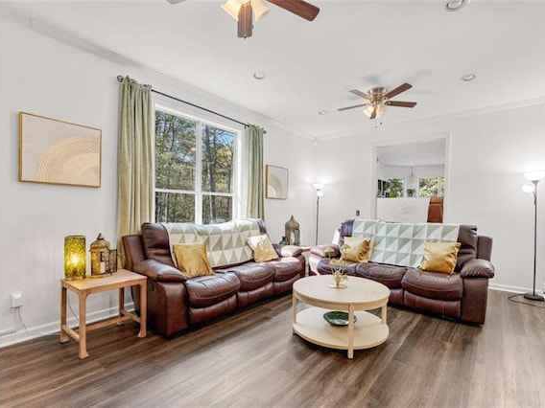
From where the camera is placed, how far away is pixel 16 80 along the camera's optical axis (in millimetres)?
2544

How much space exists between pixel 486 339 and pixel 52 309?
4033mm

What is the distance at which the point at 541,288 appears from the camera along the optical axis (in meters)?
3.81

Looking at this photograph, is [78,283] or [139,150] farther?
[139,150]

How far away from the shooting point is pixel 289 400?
69.6 inches

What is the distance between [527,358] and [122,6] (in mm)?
4314

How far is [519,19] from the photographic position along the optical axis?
7.29ft

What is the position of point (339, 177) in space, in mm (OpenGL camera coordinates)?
(1418, 557, -5981)

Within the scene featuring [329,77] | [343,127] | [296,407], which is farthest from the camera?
[343,127]

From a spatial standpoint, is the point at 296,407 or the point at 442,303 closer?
the point at 296,407

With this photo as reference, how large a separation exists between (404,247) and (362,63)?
94.9 inches

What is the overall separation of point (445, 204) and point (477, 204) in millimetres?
444

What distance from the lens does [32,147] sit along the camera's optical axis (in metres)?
2.59

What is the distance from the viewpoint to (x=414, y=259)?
3684 mm

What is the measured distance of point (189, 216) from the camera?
4.03 metres

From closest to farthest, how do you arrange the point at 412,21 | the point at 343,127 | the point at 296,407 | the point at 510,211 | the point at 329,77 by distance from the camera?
the point at 296,407 → the point at 412,21 → the point at 329,77 → the point at 510,211 → the point at 343,127

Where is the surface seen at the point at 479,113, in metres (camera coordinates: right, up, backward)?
(3.23, 1.41, -4.30)

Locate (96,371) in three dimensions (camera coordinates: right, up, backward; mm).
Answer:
(-1257, -1200, -2115)

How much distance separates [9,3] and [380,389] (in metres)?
4.02

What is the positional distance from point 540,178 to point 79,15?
5424 mm

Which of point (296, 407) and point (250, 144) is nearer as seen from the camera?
point (296, 407)

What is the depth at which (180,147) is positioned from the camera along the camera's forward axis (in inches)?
155

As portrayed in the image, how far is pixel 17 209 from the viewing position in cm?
255
